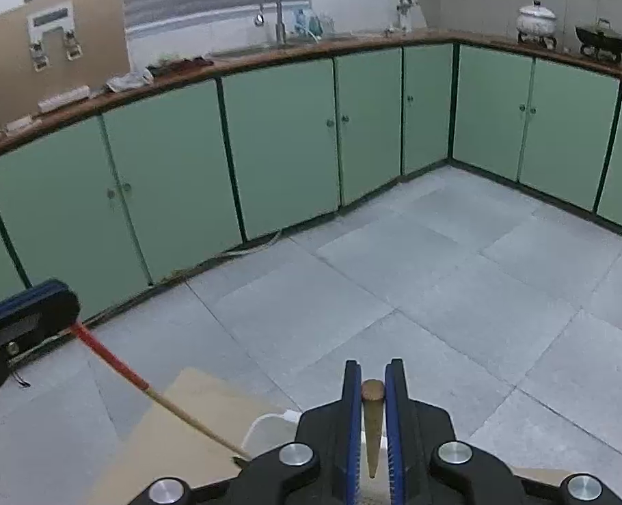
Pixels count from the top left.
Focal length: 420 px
Input: How far does the point at (421, 290) lie from the point of view of this shot? Use m.
Output: 1.49
Input: How far does the point at (259, 119) lie from the point of view of this shot? Use m.
Output: 1.54
Input: How far does the point at (461, 348) lie from the point of view of this shot? Use m.
Output: 1.24
Input: How far does the point at (223, 48) lie from the point of view of this shot? Use m.
Output: 1.86
Input: How far does the point at (317, 33) lie from the point of view of this shot? Use m.
Output: 2.01
